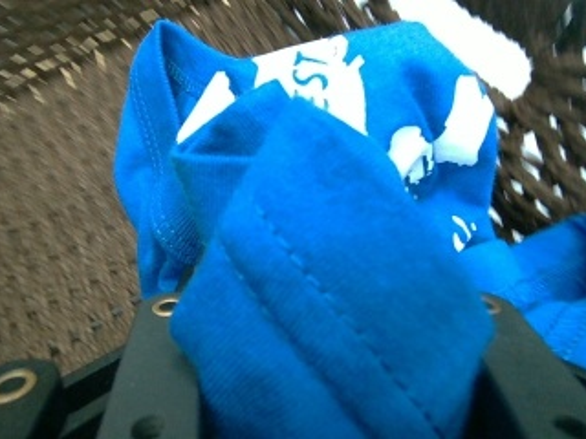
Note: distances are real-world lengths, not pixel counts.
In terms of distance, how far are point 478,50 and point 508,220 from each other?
0.08m

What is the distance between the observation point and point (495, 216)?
0.659 feet

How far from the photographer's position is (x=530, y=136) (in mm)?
163

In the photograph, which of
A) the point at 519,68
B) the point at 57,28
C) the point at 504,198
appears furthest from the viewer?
the point at 57,28

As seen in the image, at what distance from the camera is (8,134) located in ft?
0.80

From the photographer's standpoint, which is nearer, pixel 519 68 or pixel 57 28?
pixel 519 68

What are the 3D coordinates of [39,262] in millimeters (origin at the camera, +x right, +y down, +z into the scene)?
(-138, 23, 205)

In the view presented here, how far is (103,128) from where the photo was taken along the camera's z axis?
0.800 feet

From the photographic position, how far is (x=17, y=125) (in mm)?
246

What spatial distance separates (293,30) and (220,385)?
0.26m

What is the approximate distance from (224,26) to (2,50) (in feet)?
0.47

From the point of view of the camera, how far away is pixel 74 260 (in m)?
0.20

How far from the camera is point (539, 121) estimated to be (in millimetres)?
157

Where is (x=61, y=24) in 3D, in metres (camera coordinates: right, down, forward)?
(-0.151, -0.127, 0.247)

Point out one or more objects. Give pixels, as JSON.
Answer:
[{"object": "blue garment", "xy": [332, 227]}]

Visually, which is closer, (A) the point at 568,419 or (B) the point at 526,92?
(A) the point at 568,419

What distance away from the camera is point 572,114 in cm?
14.7

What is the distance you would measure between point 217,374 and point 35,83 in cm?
28.5
